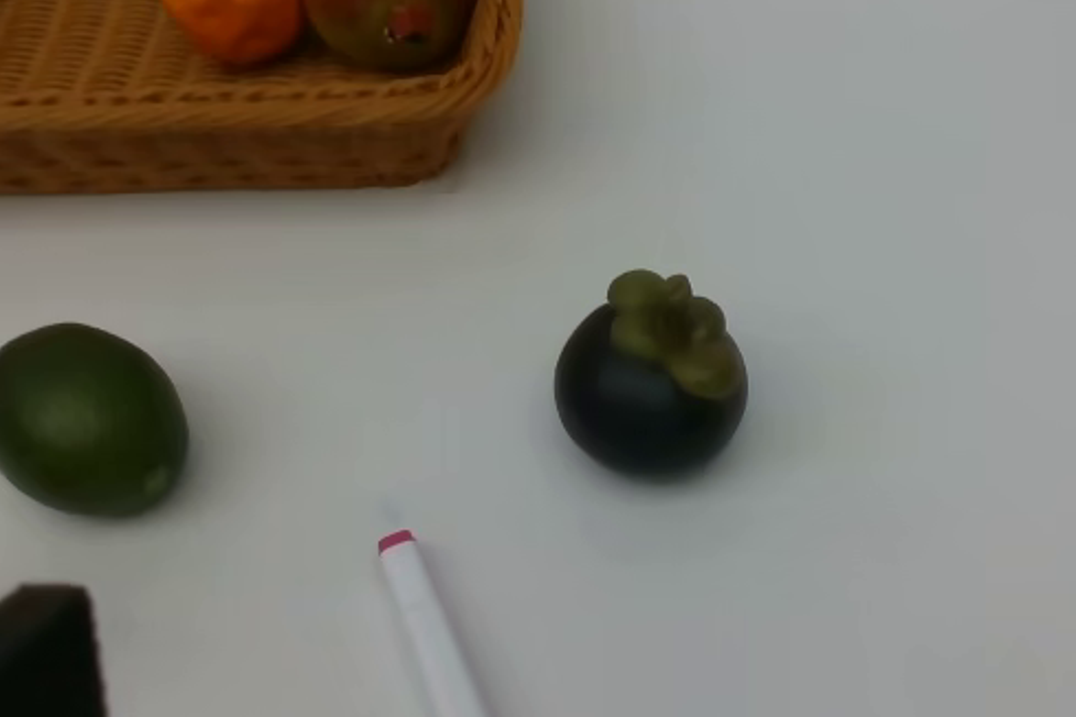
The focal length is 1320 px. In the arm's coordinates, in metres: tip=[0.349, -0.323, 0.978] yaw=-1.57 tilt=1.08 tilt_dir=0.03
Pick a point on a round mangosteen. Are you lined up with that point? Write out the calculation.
Round mangosteen: pixel (652, 390)
Spot straight below the gripper: below the image
Gap right in the image ~ 0.012 m
Gap up in the image ~ 0.184 m
Image right, in the arm's axes = (cos(yaw), sin(yaw)) = (cos(-1.57), sin(-1.57)) = (0.001, -1.000)
Image up, in the arm's axes = (-sin(yaw), cos(yaw)) = (1.000, 0.001)
Move = gap right * image right + gap up * image up = 0.012 * (0.001, -1.000) + 0.184 * (1.000, 0.001) = (0.184, -0.012) m
Target = tip + move = (0.349, -0.323) + (0.184, -0.012) = (0.533, -0.335) m
Distance to move = sqrt(0.184**2 + (-0.012)**2) = 0.184 m
Lined up (within 0.02 m)? 0.184 >= 0.02, so no
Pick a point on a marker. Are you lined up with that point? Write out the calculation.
Marker: pixel (449, 663)
Spot straight below the gripper: below the image
Gap right in the image ~ -0.050 m
Gap up in the image ~ 0.112 m
Image right, in the arm's axes = (cos(yaw), sin(yaw)) = (cos(-1.57), sin(-1.57)) = (0.001, -1.000)
Image up, in the arm's axes = (-sin(yaw), cos(yaw)) = (1.000, 0.001)
Move = gap right * image right + gap up * image up = -0.050 * (0.001, -1.000) + 0.112 * (1.000, 0.001) = (0.112, 0.050) m
Target = tip + move = (0.349, -0.323) + (0.112, 0.050) = (0.461, -0.273) m
Distance to move = sqrt(0.112**2 + 0.050**2) = 0.123 m
Lined up (within 0.02 m)? 0.123 >= 0.02, so no
